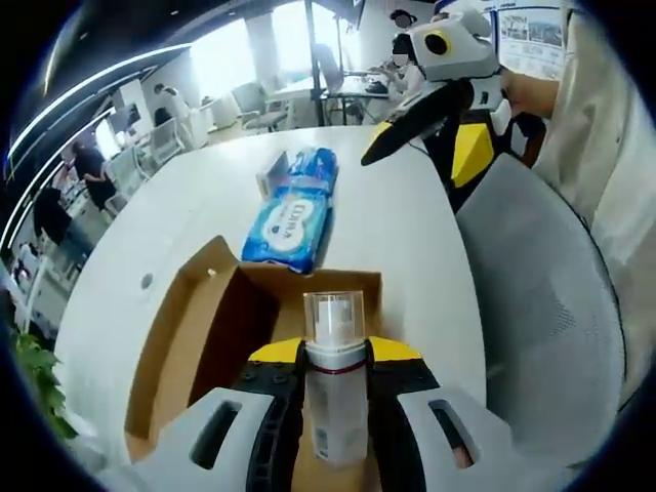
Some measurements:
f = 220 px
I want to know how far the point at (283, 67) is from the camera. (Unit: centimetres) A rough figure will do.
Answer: The depth is 327 centimetres.
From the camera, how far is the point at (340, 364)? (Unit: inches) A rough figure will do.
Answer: It's about 4 inches away.
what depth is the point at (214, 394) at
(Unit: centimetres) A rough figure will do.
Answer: 5 centimetres or so.
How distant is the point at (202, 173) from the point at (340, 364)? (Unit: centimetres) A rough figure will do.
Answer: About 74 centimetres apart.
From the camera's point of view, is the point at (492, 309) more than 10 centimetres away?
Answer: Yes.
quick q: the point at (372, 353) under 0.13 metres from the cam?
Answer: Yes.
